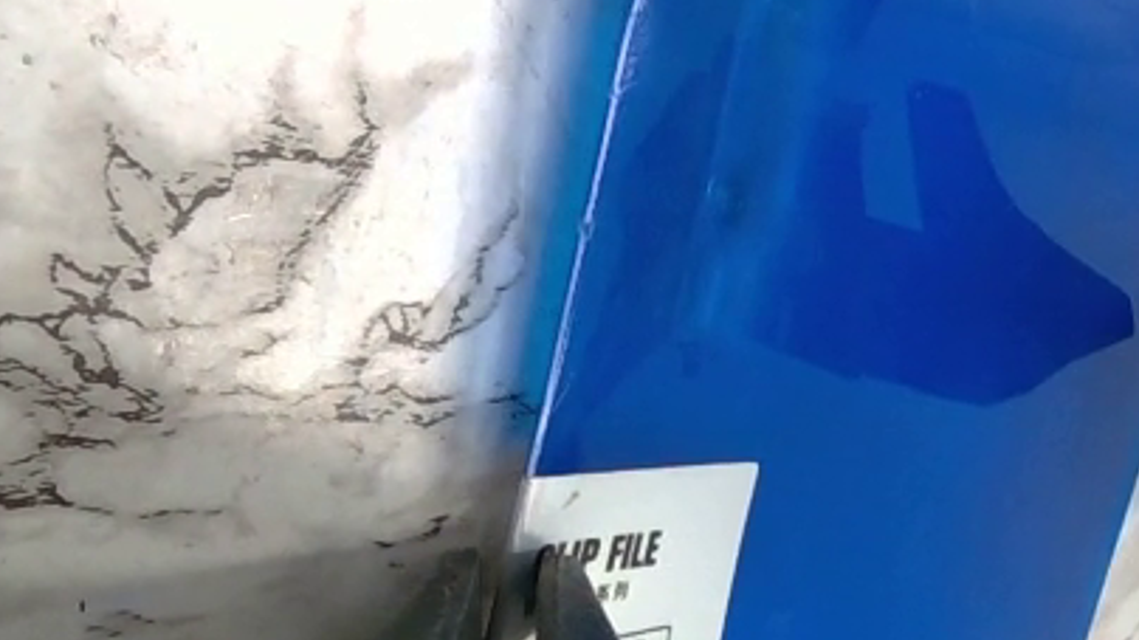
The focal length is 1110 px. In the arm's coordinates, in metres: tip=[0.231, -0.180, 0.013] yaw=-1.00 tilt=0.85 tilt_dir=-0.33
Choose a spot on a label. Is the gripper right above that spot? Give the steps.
Label: pixel (655, 534)
Where the gripper would land: (466, 558)
Offset right in the image ≈ 0.036 m
Offset up in the image ≈ -0.007 m, after correcting for the viewing angle (in raw pixels, the point is above the landing spot)
Image right, in the arm's axes = (cos(yaw), sin(yaw)) = (cos(-1.00), sin(-1.00)) = (0.540, -0.841)
Image up, in the arm's axes = (-sin(yaw), cos(yaw)) = (0.841, 0.540)
Move = offset right * image right + offset up * image up = 0.036 * (0.540, -0.841) + (-0.007) * (0.841, 0.540) = (0.014, -0.034) m
New position = tip + move = (0.231, -0.180) + (0.014, -0.034) = (0.245, -0.214) m
Distance to move = sqrt(0.014^2 + (-0.034)^2) = 0.037 m
Lined up (within 0.02 m)? 0.037 >= 0.02, so no
